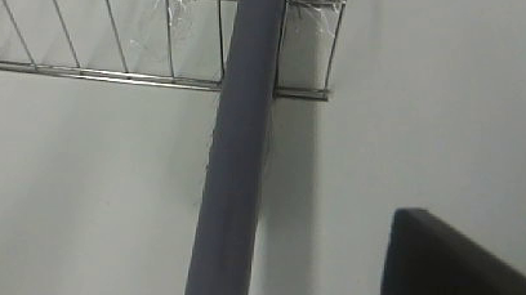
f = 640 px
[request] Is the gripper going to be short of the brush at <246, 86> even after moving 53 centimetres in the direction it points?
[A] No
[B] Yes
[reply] A
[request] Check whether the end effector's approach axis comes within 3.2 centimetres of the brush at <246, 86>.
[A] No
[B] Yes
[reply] A
